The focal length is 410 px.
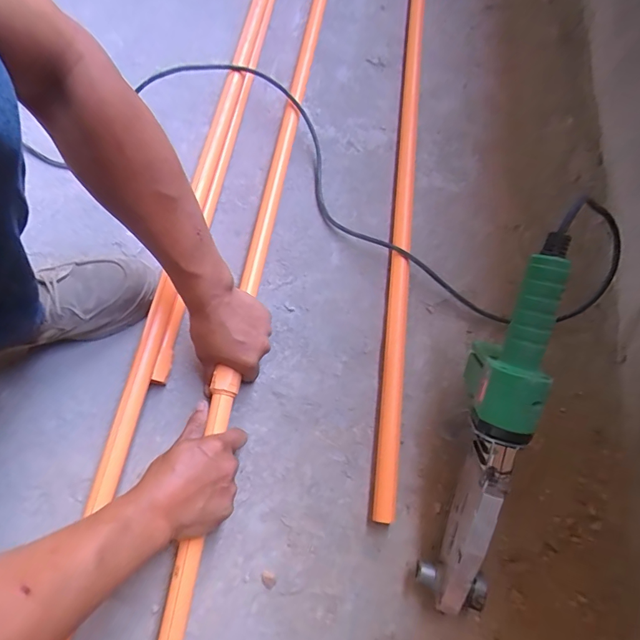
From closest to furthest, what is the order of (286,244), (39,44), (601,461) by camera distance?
1. (39,44)
2. (601,461)
3. (286,244)

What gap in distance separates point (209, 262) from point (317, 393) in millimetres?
210

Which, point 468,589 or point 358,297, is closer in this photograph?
point 468,589

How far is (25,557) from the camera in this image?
0.961 ft

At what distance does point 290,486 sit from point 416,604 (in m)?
0.183

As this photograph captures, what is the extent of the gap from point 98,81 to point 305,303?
1.095 ft

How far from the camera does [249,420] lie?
51.8 cm

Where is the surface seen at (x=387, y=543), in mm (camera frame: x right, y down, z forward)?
(77, 253, 465)

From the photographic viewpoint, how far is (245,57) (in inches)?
26.70

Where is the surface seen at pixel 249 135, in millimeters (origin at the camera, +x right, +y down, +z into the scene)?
(-121, -318, 708)

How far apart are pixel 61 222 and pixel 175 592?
1.776ft

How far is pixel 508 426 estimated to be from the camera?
359 mm

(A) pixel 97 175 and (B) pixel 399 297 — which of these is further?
(B) pixel 399 297

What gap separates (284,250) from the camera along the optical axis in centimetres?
59.5

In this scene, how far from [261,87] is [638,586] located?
83.8 centimetres

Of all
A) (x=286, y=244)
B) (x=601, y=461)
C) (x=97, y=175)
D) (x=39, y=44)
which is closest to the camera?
(x=39, y=44)

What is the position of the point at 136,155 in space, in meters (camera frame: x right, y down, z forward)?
(-0.158, -0.142, 0.353)

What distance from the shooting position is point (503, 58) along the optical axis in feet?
2.326

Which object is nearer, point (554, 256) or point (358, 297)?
point (554, 256)

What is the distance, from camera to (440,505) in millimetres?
472

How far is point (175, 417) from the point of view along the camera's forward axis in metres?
0.522

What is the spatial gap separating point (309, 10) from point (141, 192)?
0.599 meters

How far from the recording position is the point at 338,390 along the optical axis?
0.523 meters
